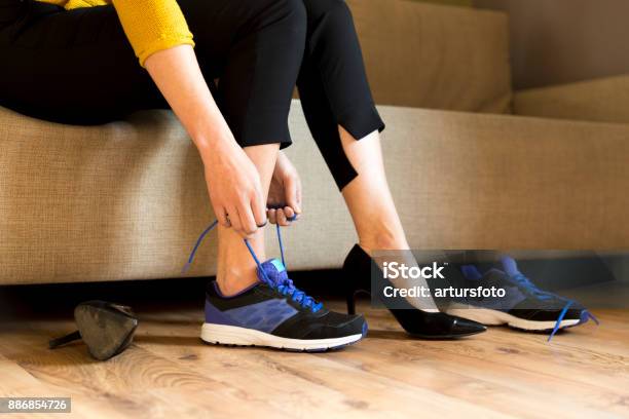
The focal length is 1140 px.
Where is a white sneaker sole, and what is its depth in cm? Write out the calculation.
Location: (268, 338)
Opposite edges: (202, 334), (359, 340)
Size in pixels = √((359 − 202)² + (340 − 334)²) = 157 px
Real size ≈ 24.2 cm
Depth = focal length × real size ÷ size in pixels = 1140 × 24.2 ÷ 157 = 175.7 cm
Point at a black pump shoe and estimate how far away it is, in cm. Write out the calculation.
Location: (406, 314)
Opposite edges: (343, 269), (476, 334)
Size in pixels = √((476 − 343)² + (334 − 269)²) = 148 px
Real size ≈ 23.7 cm
Depth = focal length × real size ÷ size in pixels = 1140 × 23.7 ÷ 148 = 182.6 cm
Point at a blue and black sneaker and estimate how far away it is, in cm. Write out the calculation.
Location: (275, 314)
Opposite edges: (206, 300), (366, 333)
Size in pixels = √((366 − 206)² + (333 − 300)²) = 163 px
Real size ≈ 25.1 cm
Depth = focal length × real size ÷ size in pixels = 1140 × 25.1 ÷ 163 = 175.5 cm
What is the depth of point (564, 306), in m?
1.890
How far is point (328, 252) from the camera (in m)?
2.168
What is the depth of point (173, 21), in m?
1.625
